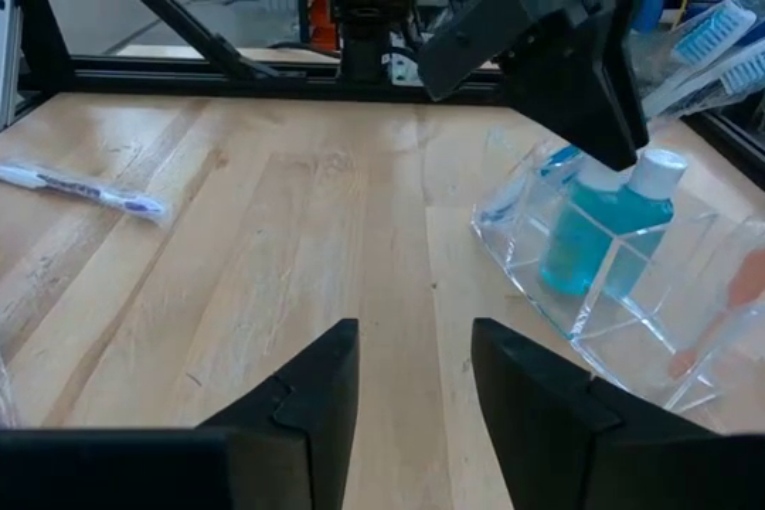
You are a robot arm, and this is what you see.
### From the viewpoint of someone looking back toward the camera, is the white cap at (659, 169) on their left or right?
left

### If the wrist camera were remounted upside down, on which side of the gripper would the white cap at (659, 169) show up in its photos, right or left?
left

